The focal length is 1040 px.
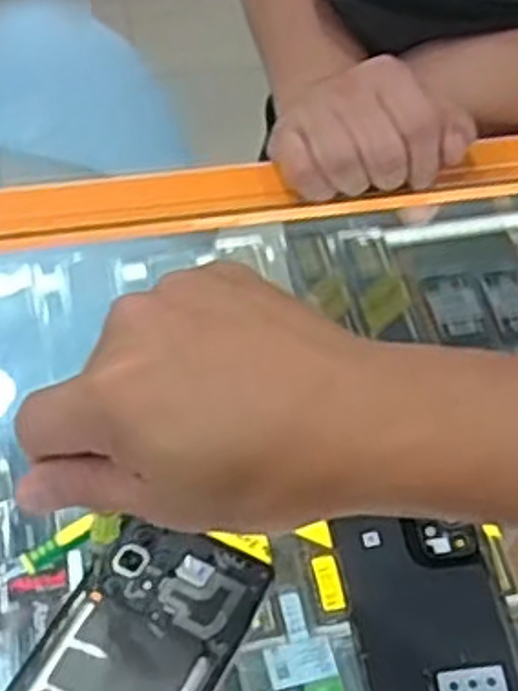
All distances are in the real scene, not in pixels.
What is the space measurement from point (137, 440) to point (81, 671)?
0.157 m

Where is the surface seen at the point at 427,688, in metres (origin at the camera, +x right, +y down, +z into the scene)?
(0.070, 0.143, 0.419)

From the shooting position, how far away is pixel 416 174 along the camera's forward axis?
1.918ft

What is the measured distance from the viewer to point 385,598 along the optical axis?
0.444 metres

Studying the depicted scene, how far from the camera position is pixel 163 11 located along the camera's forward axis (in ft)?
8.629

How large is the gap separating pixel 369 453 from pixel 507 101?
41.7 centimetres

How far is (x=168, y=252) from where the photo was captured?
91.3 centimetres

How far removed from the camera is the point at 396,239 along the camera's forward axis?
3.093 feet

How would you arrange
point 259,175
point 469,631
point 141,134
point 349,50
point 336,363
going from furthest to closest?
point 141,134 > point 349,50 > point 259,175 > point 469,631 > point 336,363

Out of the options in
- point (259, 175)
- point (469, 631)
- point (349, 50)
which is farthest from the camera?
point (349, 50)

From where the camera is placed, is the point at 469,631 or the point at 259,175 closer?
the point at 469,631

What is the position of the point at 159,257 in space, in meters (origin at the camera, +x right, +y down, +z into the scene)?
(-0.086, -0.074, 0.910)

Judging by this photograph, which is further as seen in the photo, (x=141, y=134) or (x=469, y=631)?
(x=141, y=134)

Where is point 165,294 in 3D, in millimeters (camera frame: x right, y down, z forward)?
(-29, -15, 325)

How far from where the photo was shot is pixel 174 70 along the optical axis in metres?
2.671

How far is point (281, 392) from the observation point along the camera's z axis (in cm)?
30.1

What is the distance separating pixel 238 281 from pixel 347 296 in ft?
1.829

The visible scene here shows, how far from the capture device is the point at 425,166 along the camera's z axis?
1.899 feet

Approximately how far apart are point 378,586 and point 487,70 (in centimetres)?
35.0

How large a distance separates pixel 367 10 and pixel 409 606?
0.377m

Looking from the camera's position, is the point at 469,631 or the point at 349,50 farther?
the point at 349,50

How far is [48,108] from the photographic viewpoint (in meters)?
0.853
